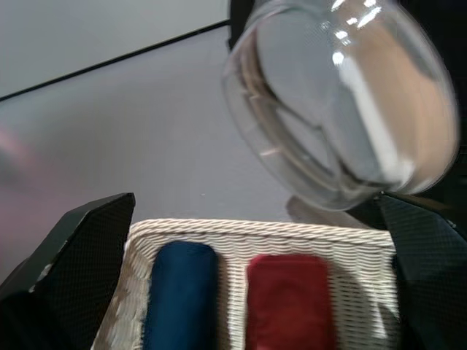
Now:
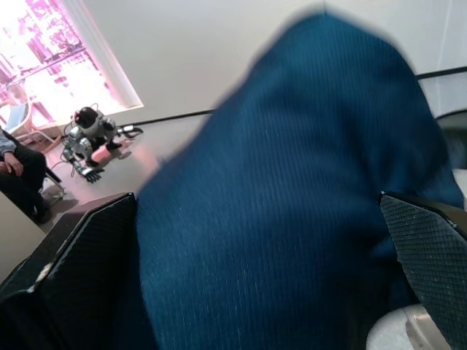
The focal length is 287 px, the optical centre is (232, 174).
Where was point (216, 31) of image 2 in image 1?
out of view
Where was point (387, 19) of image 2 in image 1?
out of view
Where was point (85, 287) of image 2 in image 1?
on the gripper
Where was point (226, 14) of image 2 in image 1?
out of view
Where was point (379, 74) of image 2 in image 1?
out of view
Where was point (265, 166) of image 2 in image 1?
out of view
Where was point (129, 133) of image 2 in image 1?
out of view
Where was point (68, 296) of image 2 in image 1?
on the gripper
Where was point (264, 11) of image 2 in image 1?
out of view
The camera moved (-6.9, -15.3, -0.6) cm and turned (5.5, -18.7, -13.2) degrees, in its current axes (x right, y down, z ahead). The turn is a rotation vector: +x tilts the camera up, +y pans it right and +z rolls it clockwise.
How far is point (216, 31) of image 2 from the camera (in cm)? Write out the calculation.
Match in image 1: out of view, so can't triangulate
Estimated depth ≈ 175.0 cm
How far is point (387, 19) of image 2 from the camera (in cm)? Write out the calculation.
Match in image 1: out of view, so can't triangulate
Estimated depth ≈ 134.6 cm
